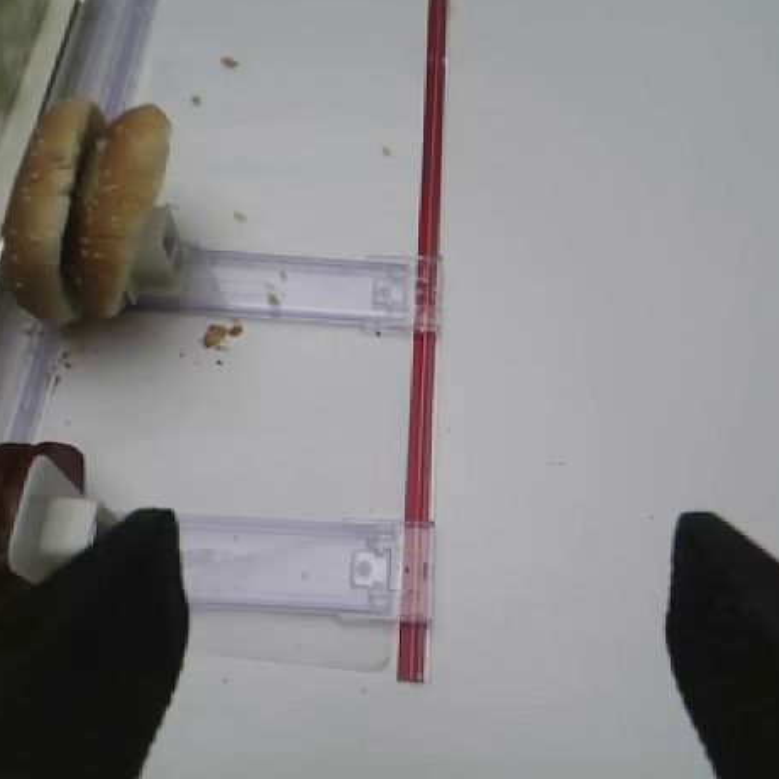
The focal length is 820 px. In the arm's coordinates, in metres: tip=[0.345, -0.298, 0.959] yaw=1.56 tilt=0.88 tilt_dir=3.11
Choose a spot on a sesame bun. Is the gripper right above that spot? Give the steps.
Sesame bun: pixel (68, 131)
Spot straight below the gripper: (400, 714)
Gap right in the picture ≈ -0.128 m
Gap up in the picture ≈ 0.189 m
Picture right, in the arm's axes = (cos(yaw), sin(yaw)) = (cos(1.56), sin(1.56)) = (0.011, 1.000)
Picture up, in the arm's axes = (-sin(yaw), cos(yaw)) = (-1.000, 0.011)
Move = gap right · picture right + gap up · picture up = -0.128 · (0.011, 1.000) + 0.189 · (-1.000, 0.011) = (-0.190, -0.126) m
Goal = tip + move = (0.345, -0.298) + (-0.190, -0.126) = (0.155, -0.424) m
Distance to move = √((-0.190)² + (-0.126)²) = 0.228 m
Lined up (within 0.02 m)? 0.228 ≥ 0.02, so no
